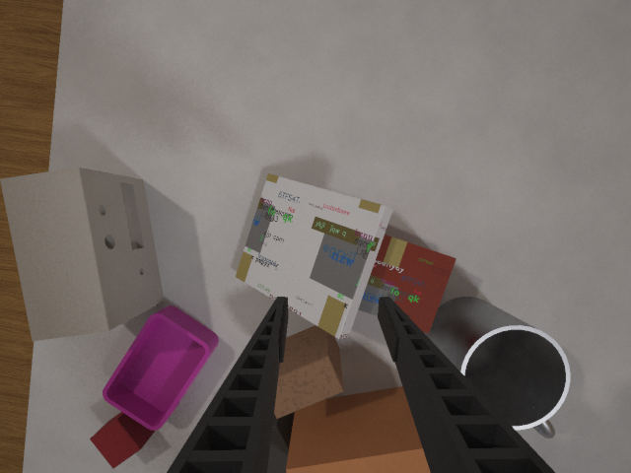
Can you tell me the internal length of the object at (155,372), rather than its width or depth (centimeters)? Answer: 9.0
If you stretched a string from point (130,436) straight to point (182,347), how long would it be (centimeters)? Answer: 8.7
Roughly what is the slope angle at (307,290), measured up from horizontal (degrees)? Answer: 36
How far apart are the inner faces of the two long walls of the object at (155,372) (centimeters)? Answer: 5.5
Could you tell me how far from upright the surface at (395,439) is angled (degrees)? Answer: 0
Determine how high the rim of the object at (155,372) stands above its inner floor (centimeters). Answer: 2.1
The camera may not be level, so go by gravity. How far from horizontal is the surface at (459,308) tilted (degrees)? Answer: 90
